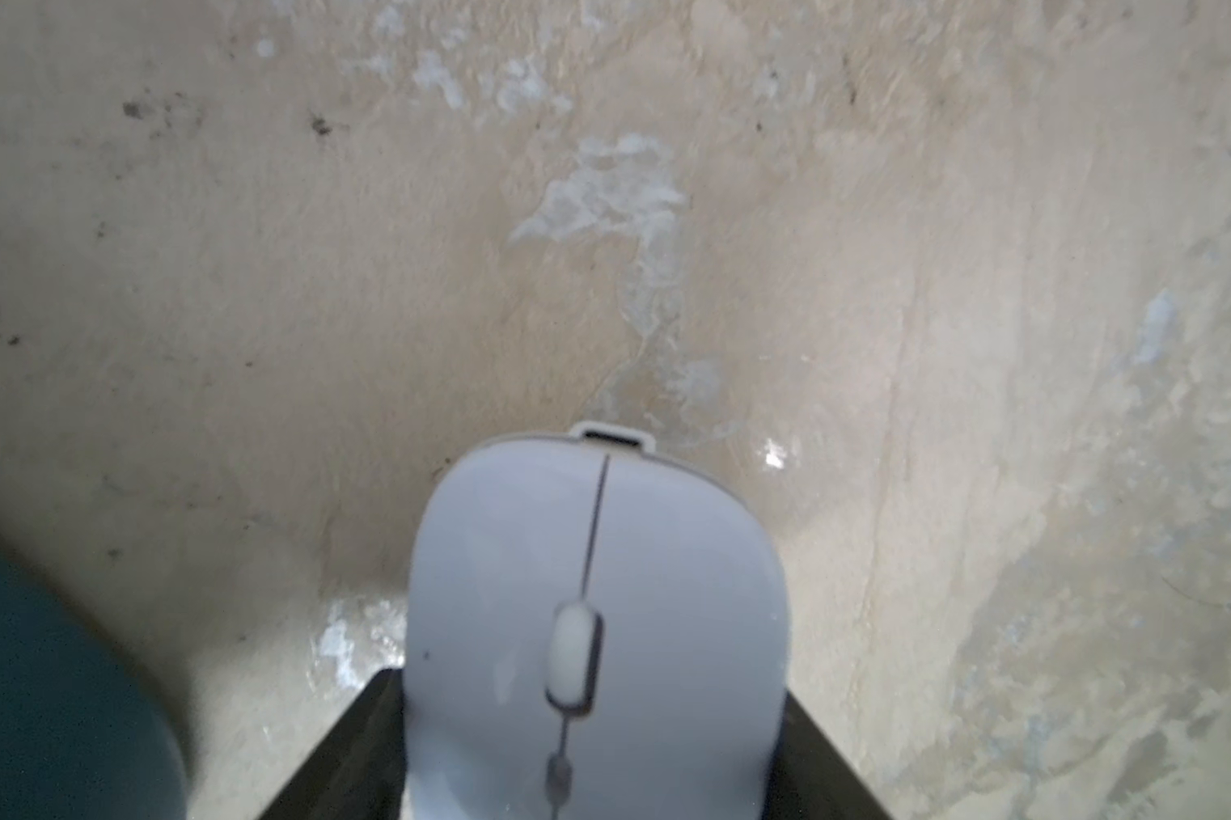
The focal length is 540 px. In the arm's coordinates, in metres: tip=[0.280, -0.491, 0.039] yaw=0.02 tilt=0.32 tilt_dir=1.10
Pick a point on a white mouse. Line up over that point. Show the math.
White mouse: at (599, 623)
Going straight down, the gripper lands at: (578, 692)
Gap right in the picture ≈ 0.000 m
Gap up in the picture ≈ 0.023 m
Picture right, in the arm's axes = (cos(yaw), sin(yaw)) = (cos(0.02), sin(0.02)) = (1.000, 0.020)
Picture up, in the arm's axes = (-sin(yaw), cos(yaw)) = (-0.020, 1.000)
Move = gap right · picture right + gap up · picture up = 0.000 · (1.000, 0.020) + 0.023 · (-0.020, 1.000) = (0.000, 0.023) m
Goal = tip + move = (0.280, -0.491) + (0.000, 0.023) = (0.280, -0.468) m
Distance to move = √(0.000² + 0.023²) = 0.023 m
Lined up before moving (within 0.02 m)? 0.023 ≥ 0.02, so no
